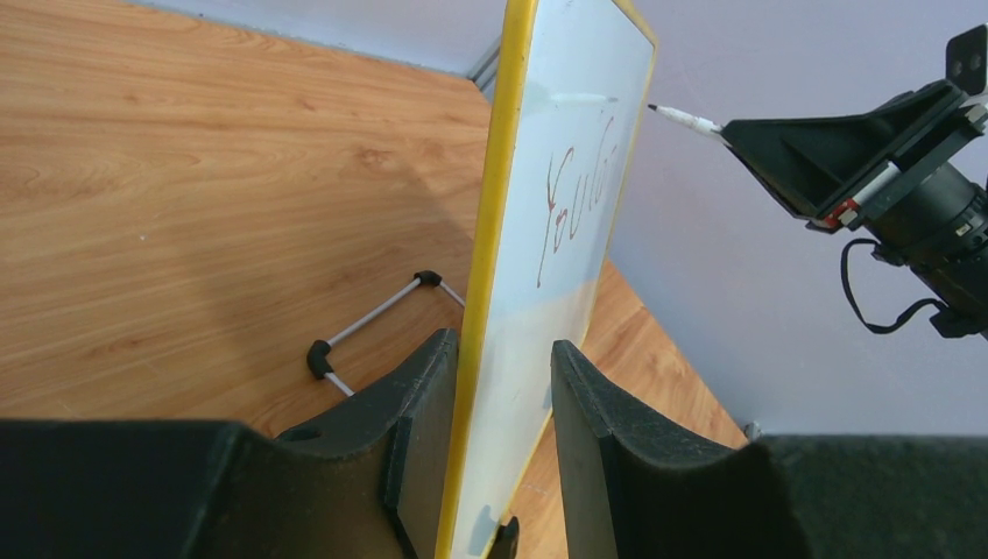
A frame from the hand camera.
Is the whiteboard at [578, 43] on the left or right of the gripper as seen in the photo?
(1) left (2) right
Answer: (2)
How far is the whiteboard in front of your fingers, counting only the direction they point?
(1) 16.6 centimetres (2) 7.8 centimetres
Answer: (2)
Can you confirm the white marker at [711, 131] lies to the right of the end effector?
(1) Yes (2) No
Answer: (1)
